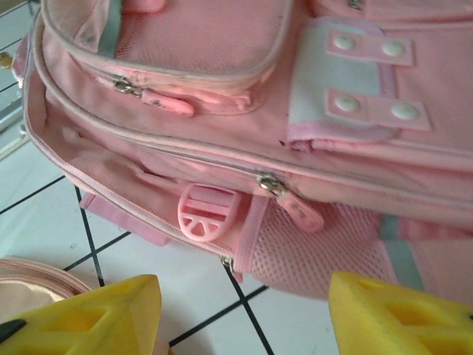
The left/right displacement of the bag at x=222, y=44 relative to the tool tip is 1.0 centimeters to the left.
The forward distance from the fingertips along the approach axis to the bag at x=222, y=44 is 12.1 centimeters.
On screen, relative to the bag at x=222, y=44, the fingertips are lower.
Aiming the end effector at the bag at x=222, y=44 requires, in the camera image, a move up.
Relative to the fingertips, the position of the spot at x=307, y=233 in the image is higher.
